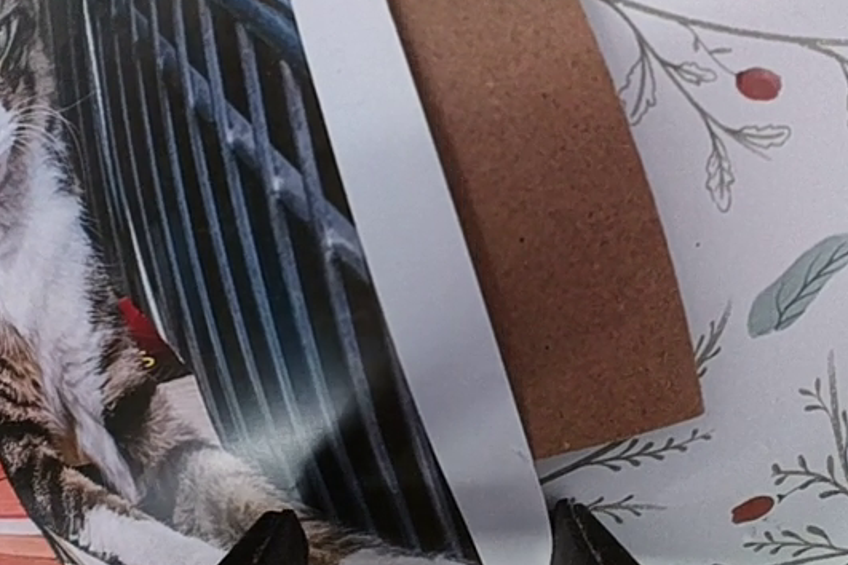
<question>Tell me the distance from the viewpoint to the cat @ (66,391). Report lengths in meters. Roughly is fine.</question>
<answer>0.12</answer>
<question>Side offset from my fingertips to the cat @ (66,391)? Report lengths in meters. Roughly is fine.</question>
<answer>left: 0.09</answer>
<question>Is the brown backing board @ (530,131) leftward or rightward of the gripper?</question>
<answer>right</answer>
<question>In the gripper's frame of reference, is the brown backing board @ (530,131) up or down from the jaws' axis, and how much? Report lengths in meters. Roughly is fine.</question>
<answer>up: 0.07</answer>
